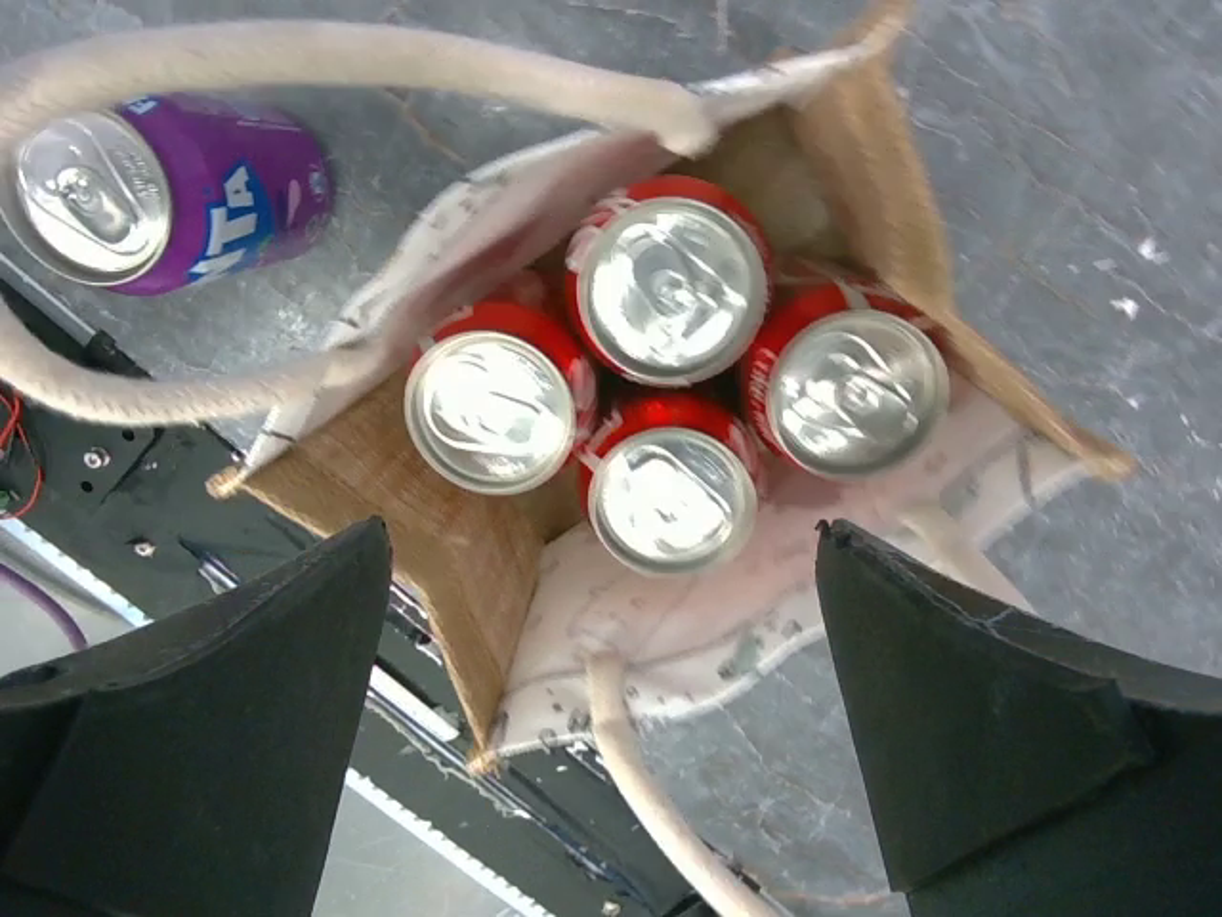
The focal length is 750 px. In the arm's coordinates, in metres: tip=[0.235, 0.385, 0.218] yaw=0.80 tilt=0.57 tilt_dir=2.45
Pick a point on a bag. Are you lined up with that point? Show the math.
Bag: at (531, 610)
Going straight down, the gripper lands at: (617, 413)
Offset right in the picture: about -0.035 m
Offset up in the picture: about -0.089 m
Picture right, in the arm's axes = (cos(yaw), sin(yaw)) = (cos(0.80), sin(0.80)) = (0.697, 0.717)
Picture up, in the arm's axes = (-sin(yaw), cos(yaw)) = (-0.717, 0.697)
Move = offset right * picture right + offset up * picture up = -0.035 * (0.697, 0.717) + (-0.089) * (-0.717, 0.697) = (0.039, -0.087) m
Target = tip + move = (0.235, 0.385) + (0.039, -0.087) = (0.274, 0.298) m
Distance to move = sqrt(0.039^2 + (-0.087)^2) = 0.095 m
Lined up (within 0.02 m)? 0.095 >= 0.02, so no
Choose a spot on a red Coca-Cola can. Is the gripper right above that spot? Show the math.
Red Coca-Cola can: at (503, 390)
Going straight down, the gripper lands at: (617, 413)
Offset right in the picture: about -0.036 m
Offset up in the picture: about 0.010 m
Picture right, in the arm's axes = (cos(yaw), sin(yaw)) = (cos(0.80), sin(0.80)) = (0.697, 0.717)
Picture up, in the arm's axes = (-sin(yaw), cos(yaw)) = (-0.717, 0.697)
Move = offset right * picture right + offset up * picture up = -0.036 * (0.697, 0.717) + 0.010 * (-0.717, 0.697) = (-0.032, -0.019) m
Target = tip + move = (0.235, 0.385) + (-0.032, -0.019) = (0.203, 0.366) m
Distance to move = sqrt((-0.032)^2 + (-0.019)^2) = 0.037 m
Lined up (within 0.02 m)? 0.037 >= 0.02, so no
